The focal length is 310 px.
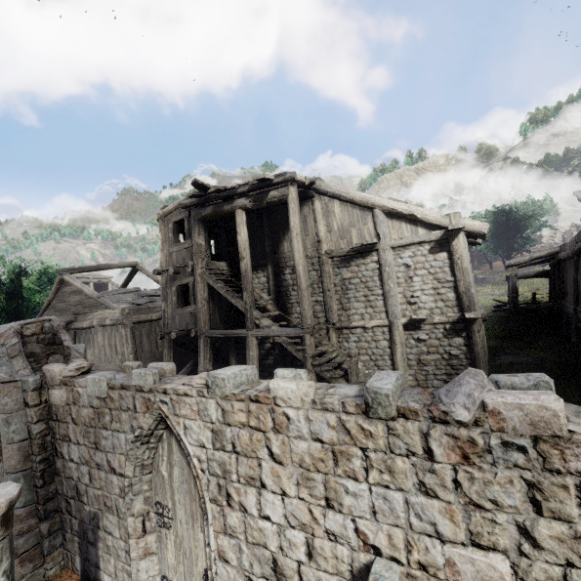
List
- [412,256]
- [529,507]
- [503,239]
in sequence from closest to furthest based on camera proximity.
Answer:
[529,507] → [412,256] → [503,239]

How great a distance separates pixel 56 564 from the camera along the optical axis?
273 inches

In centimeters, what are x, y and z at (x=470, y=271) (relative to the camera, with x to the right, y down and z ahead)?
(596, -62, 1056)

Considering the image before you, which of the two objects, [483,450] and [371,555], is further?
[371,555]

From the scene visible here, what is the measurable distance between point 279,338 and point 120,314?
9895 millimetres

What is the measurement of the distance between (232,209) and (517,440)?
36.3ft

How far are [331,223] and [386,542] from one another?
10.7 m

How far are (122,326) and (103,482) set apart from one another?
11107 millimetres

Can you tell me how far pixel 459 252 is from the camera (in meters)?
10.6

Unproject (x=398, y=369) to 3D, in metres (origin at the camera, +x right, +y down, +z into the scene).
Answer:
(3.91, 2.86, 11.44)

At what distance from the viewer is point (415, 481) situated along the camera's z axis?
141 inches

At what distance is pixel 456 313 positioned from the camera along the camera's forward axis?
1073 cm

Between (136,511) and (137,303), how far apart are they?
1320 centimetres

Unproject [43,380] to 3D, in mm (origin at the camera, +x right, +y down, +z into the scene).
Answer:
(-5760, 2091, 7130)

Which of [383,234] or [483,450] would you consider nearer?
[483,450]

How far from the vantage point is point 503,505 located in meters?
3.18

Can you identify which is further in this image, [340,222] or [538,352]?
[538,352]

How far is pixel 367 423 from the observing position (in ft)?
12.6

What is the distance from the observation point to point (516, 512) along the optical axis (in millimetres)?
3134

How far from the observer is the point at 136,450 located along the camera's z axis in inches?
227

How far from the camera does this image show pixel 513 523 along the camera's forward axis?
3.15m

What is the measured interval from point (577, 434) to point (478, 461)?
0.88 metres

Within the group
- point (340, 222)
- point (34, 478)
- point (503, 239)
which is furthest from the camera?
point (503, 239)
